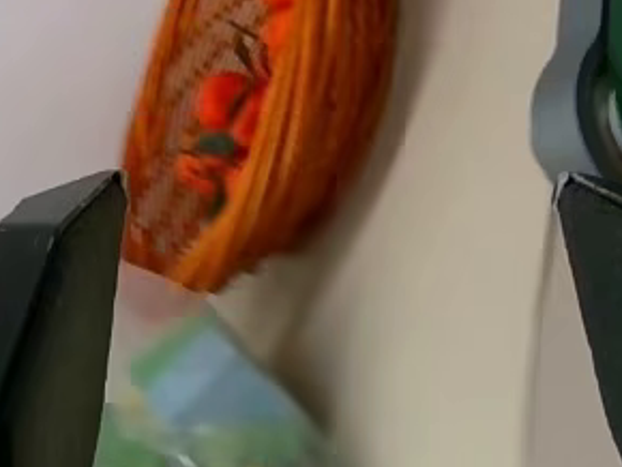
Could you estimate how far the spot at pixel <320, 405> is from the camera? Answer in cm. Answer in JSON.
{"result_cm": 35.7}
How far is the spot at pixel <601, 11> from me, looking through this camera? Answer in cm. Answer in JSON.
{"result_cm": 15.8}
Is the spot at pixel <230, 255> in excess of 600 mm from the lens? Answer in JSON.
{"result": false}
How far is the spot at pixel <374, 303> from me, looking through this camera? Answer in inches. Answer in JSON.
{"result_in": 13.2}
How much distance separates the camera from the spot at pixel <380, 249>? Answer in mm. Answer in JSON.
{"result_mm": 339}
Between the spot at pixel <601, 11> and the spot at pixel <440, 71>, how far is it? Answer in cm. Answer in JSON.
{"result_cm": 17.1}
